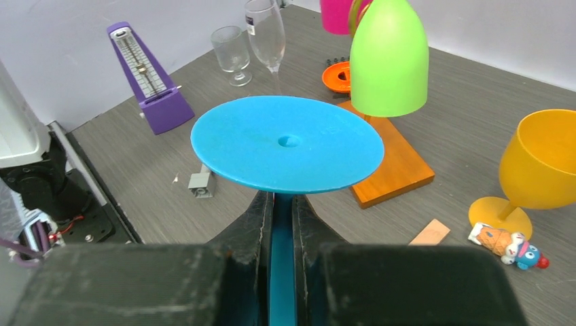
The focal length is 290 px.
Between the purple metronome and the wooden block at pixel (403, 173), the greater distance from the camera belongs to the purple metronome.
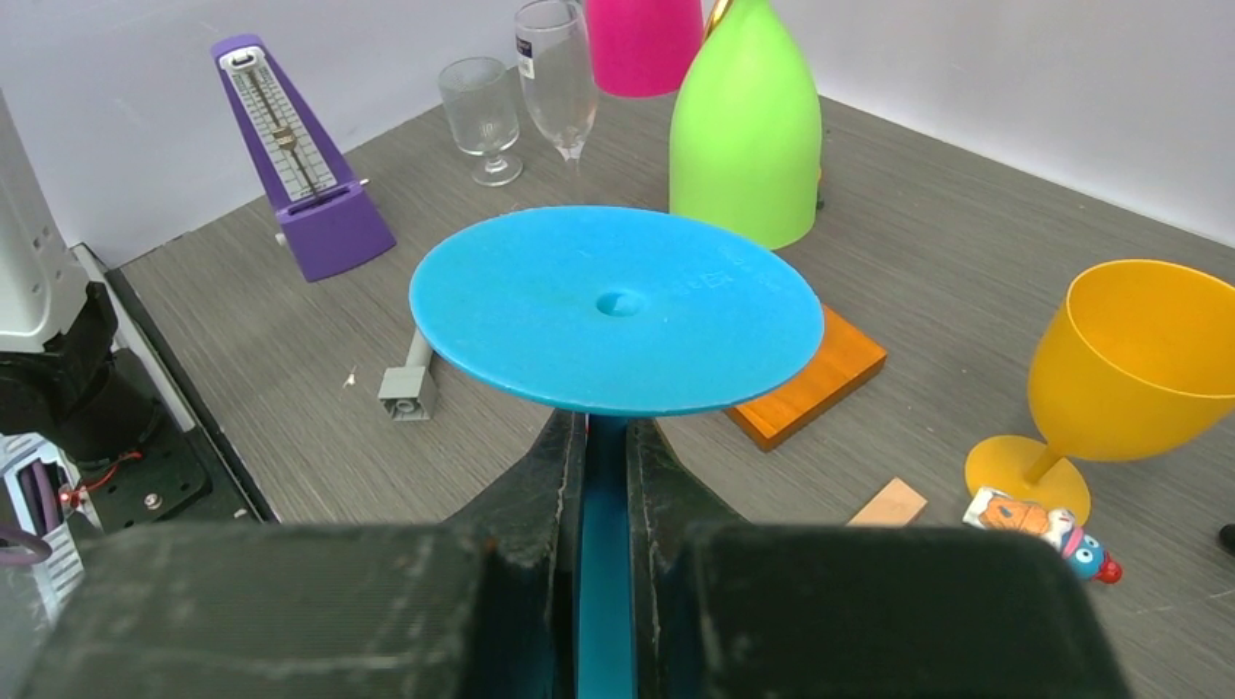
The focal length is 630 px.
Between the purple metronome and the stem at pixel (1040, 472), the greater distance from the camera belongs to the purple metronome.
